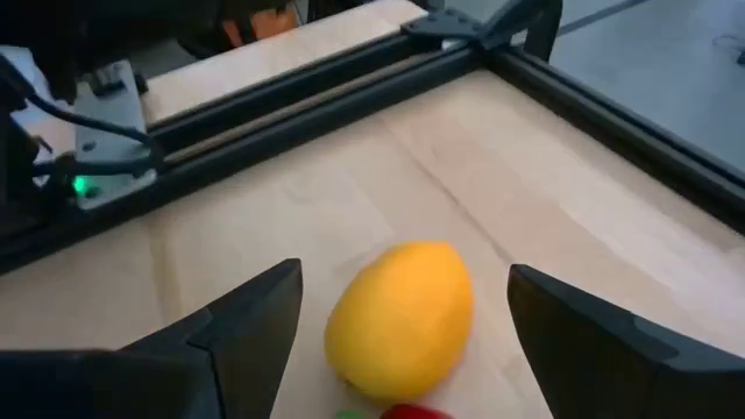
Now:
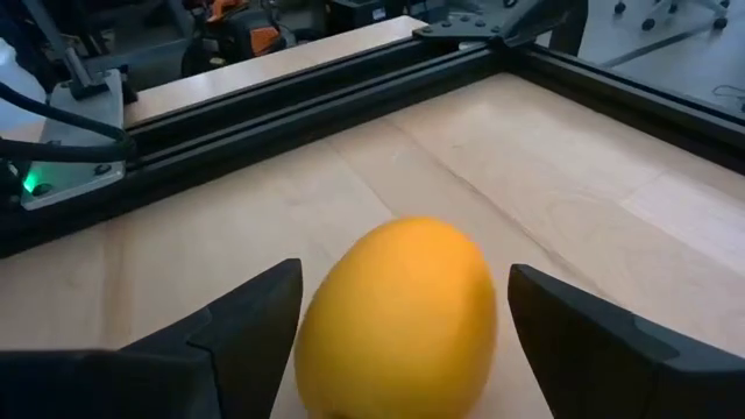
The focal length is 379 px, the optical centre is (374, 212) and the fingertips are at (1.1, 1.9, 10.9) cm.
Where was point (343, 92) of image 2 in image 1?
[338, 94]
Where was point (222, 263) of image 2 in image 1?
[247, 253]
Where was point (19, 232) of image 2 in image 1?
[78, 226]
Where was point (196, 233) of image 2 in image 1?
[221, 225]
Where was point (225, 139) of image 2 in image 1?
[238, 142]
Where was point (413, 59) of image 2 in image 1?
[401, 54]
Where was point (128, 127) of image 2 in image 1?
[150, 128]
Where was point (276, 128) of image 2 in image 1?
[280, 132]
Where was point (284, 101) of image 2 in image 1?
[286, 100]
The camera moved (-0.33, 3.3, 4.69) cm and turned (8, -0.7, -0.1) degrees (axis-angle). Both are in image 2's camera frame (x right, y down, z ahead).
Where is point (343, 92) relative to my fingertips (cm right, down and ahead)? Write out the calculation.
Same point in image 1: (338, 94)
Lens distortion: small
With the camera's turn undone = (338, 94) rotated by (-8, 0.7, 0.1) degrees = (344, 150)
Shift in y = 150 - 92 = 58 px
Pixels from centre = 150 - 212 = -62 px
Depth = (focal length · move down - pixels from centre · move ahead) / shift = (379 · 3.3 - (-62) · 4.69) / 58 = (1250.7 - (-290.78)) / 58 = 1541.48 / 58 = 26.6 cm
Right of the camera = (x - centre x) · depth / focal length = (343 - 374) · 26.6 / 379 = -2.2 cm
Down from the camera = (y - centre y) · depth / focal length = (92 - 212) · 26.6 / 379 = -8.4 cm
From the fingertips = (right, down, depth) - fingertips = (-2.2, -8.4, 26.6) - (1.1, 1.9, 10.9) = (-3.3, -10.3, 15.7) cm
Between the fingers? no
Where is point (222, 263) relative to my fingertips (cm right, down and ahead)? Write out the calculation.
Same point in image 1: (247, 253)
Lens distortion: small
With the camera's turn undone = (247, 253) rotated by (-8, 0.7, 0.1) degrees = (249, 307)
Shift in y = 307 - 263 = 44 px
Pixels from centre = 307 - 212 = 95 px
Depth = (focal length · move down - pixels from centre · move ahead) / shift = (379 · 3.3 - 95 · 4.69) / 44 = (1250.7 - 445.55) / 44 = 805.15 / 44 = 18.3 cm
Right of the camera = (x - centre x) · depth / focal length = (222 - 374) · 18.3 / 379 = -7.3 cm
Down from the camera = (y - centre y) · depth / focal length = (263 - 212) · 18.3 / 379 = 2.5 cm
From the fingertips = (right, down, depth) - fingertips = (-7.3, 2.5, 18.3) - (1.1, 1.9, 10.9) = (-8.4, 0.6, 7.4) cm
Between the fingers? no
